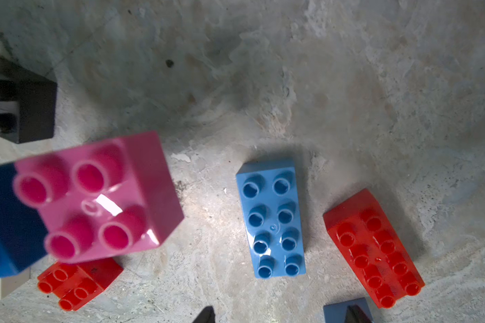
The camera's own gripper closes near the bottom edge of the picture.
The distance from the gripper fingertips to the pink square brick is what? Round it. ~3 in
